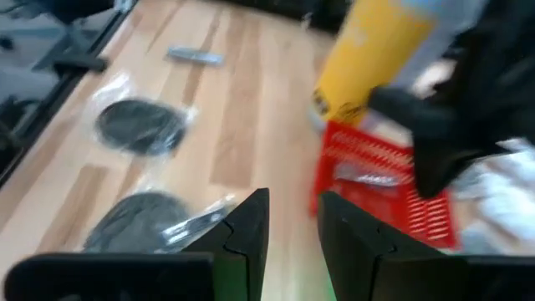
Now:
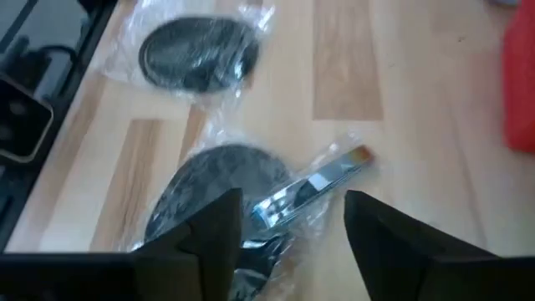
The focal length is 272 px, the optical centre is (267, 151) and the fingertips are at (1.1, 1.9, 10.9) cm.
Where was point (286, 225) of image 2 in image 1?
[180, 243]
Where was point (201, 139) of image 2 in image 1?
[134, 186]
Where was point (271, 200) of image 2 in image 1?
[173, 228]
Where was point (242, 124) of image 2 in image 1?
[164, 180]
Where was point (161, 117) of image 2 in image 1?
[108, 167]
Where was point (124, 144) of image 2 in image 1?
[76, 181]
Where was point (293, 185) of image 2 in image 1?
[189, 220]
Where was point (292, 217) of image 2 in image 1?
[185, 239]
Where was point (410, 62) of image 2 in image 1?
[273, 158]
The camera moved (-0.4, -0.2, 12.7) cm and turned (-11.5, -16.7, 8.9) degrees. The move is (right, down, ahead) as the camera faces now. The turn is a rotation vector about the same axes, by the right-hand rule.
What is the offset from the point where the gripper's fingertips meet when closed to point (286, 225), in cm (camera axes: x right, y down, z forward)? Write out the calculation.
Same point in image 1: (180, 243)
Lens distortion: small
With the camera's turn undone = (180, 243) rotated by (11.5, 16.7, -8.9) degrees = (274, 188)
Shift in y = 188 - 225 = -37 px
Pixels from centre = 188 - 151 = 37 px
Depth = (focal length * move down - pixels from centre * move ahead) / shift = (272 * (-0.2) - 37 * 12.7) / (-37) = (-54.4 - 469.9) / (-37) = -524.3 / (-37) = 14.2 cm
Right of the camera = (x - centre x) * depth / focal length = (286 - 267) * 14.2 / 272 = 1.0 cm
Down from the camera = (y - centre y) * depth / focal length = (225 - 151) * 14.2 / 272 = 3.9 cm
From the fingertips = (right, down, depth) - fingertips = (1.0, 3.9, 14.2) - (1.1, 1.9, 10.9) = (-0.1, 2.0, 3.3) cm
Between the fingers? no
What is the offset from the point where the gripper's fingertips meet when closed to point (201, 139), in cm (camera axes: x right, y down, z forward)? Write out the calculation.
Same point in image 1: (134, 186)
Lens distortion: small
With the camera's turn undone = (134, 186) rotated by (11.5, 16.7, -8.9) degrees = (225, 143)
Shift in x = 225 - 201 = 24 px
Pixels from centre = 225 - 267 = -42 px
Depth = (focal length * move right - pixels from centre * move ahead) / shift = (272 * (-0.4) - (-42) * 12.7) / 24 = (-108.8 - (-533.4)) / 24 = 424.6 / 24 = 17.7 cm
Right of the camera = (x - centre x) * depth / focal length = (201 - 267) * 17.7 / 272 = -4.3 cm
Down from the camera = (y - centre y) * depth / focal length = (139 - 151) * 17.7 / 272 = -0.8 cm
From the fingertips = (right, down, depth) - fingertips = (-4.3, -0.8, 17.7) - (1.1, 1.9, 10.9) = (-5.4, -2.7, 6.8) cm
Between the fingers? no
